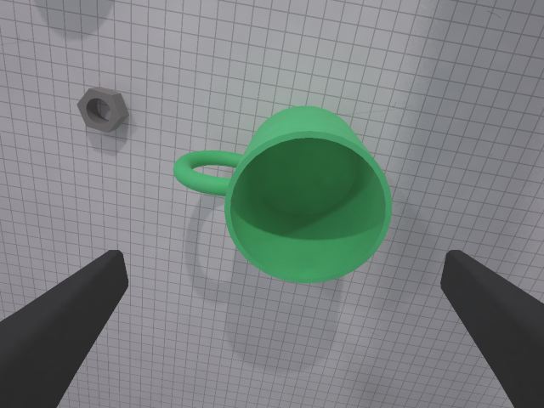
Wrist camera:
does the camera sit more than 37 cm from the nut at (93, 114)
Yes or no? no
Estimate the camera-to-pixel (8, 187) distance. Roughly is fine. 27 cm
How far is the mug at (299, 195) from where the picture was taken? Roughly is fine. 26 cm
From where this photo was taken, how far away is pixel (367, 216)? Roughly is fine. 20 cm
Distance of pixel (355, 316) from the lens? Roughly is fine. 30 cm
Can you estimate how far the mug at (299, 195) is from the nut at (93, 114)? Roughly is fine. 15 cm
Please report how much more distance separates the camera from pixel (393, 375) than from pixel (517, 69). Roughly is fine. 11 cm
